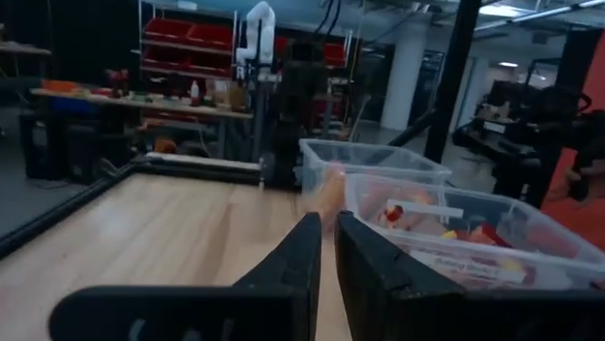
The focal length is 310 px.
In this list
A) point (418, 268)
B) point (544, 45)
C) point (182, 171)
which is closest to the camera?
point (418, 268)

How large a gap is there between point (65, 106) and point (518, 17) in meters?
5.79

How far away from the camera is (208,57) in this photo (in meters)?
4.16

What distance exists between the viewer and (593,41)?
6.884 feet

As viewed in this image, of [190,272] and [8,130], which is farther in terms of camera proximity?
[8,130]

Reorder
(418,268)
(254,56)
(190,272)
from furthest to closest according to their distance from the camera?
(254,56) → (190,272) → (418,268)

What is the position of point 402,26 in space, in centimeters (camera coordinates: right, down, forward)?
(153.6, -221.8, 483.0)

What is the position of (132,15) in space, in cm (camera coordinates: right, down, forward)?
(-219.2, -199.7, 402.5)

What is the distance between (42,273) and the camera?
0.38 meters

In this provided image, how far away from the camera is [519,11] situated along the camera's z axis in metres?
4.54

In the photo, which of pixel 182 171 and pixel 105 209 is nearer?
pixel 105 209

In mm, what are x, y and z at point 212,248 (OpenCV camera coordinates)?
(-142, 123, 494)

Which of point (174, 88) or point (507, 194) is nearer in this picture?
point (507, 194)

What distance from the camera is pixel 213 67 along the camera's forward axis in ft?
13.72

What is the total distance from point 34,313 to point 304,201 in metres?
0.46

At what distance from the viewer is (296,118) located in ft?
2.36

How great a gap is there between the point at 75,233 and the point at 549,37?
6.29 metres

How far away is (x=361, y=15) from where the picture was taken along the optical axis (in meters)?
4.82

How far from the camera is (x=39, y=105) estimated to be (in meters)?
2.78

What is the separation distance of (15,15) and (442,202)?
5.38 meters

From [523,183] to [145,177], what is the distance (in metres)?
0.94

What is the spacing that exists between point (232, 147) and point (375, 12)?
3.25 meters

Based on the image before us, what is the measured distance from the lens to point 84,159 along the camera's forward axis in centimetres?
247.7
